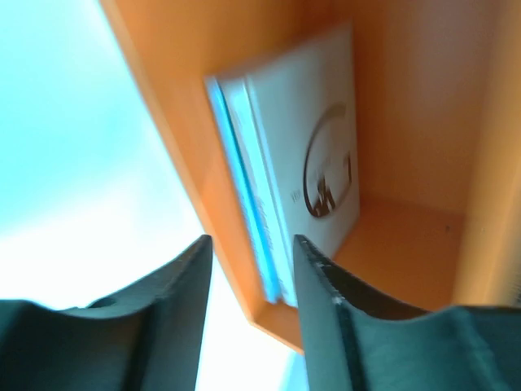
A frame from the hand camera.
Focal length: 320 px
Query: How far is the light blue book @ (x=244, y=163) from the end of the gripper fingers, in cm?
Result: approximately 8.9 centimetres
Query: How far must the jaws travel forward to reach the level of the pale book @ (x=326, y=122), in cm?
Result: approximately 14.3 centimetres
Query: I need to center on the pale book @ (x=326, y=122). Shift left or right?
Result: right
